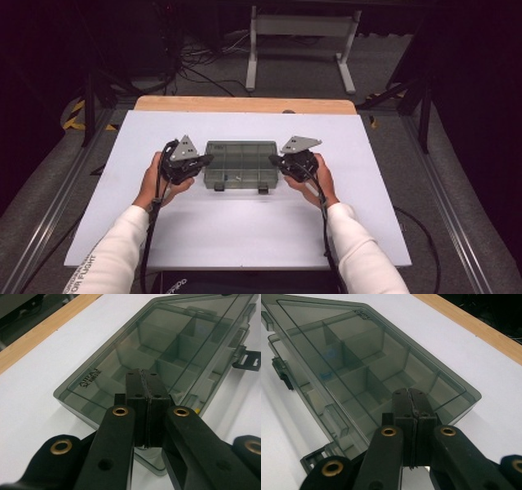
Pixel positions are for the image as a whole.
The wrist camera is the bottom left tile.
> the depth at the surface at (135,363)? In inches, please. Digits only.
8.9
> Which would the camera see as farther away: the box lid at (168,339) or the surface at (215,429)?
box lid at (168,339)
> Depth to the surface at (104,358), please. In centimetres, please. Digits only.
22.3
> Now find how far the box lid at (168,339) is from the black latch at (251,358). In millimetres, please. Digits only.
95
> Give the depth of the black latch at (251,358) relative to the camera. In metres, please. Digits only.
0.195
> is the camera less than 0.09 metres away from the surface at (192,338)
nope
